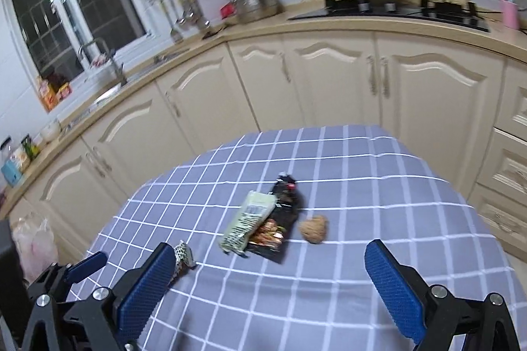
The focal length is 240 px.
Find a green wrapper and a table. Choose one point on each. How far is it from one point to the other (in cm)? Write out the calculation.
Green wrapper: at (248, 220), depth: about 24.0 cm
Table: at (346, 324), depth: about 14.8 cm
Gap in the image plane: about 10.4 cm
Depth gap = 24.0 - 14.8 = 9.2 cm
Total distance = sqrt(gap in the image plane^2 + depth gap^2) = sqrt(10.4^2 + 9.2^2) = 13.9 cm
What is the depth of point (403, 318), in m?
0.07
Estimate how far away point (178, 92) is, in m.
1.04
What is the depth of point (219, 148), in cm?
37.6
